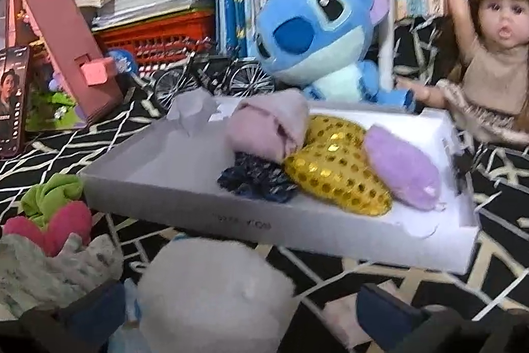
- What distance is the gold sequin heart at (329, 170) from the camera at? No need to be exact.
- 247 millimeters
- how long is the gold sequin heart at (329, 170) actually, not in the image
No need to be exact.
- 75 millimeters
